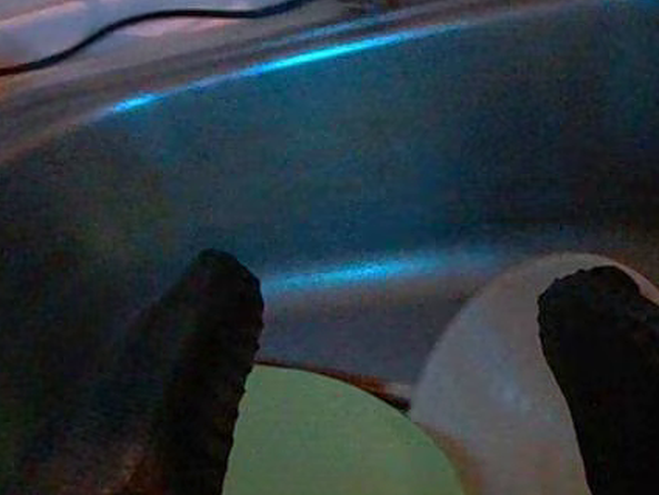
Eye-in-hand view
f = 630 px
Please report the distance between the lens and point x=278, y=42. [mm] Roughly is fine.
357 mm
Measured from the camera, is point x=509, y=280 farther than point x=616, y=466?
yes
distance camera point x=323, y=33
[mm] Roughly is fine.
350 mm
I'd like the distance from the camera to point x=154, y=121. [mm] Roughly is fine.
377 mm
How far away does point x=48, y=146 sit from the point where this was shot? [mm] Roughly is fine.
367 mm
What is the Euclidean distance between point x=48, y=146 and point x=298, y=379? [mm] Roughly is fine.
199 mm
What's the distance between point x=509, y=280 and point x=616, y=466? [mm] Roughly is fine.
242 mm
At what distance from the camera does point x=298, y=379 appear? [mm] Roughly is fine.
342 mm
